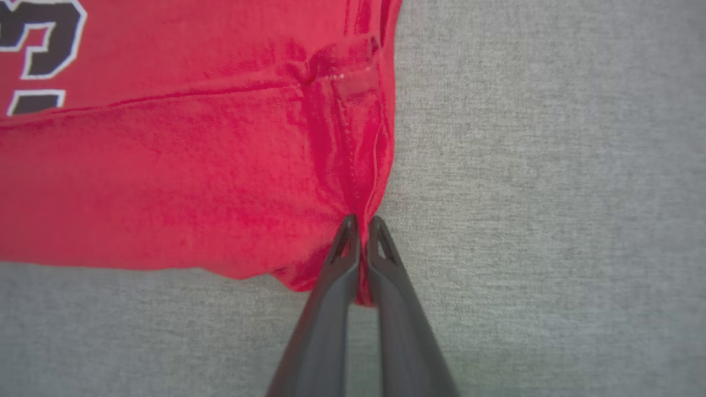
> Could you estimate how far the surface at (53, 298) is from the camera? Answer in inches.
4.1 in.
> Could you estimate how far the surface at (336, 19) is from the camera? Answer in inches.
4.1 in.
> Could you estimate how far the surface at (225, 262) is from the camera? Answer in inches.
3.9 in.
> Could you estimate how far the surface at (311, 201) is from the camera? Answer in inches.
3.9 in.
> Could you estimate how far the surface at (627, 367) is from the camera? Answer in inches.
3.6 in.
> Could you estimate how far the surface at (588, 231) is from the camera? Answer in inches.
3.8 in.
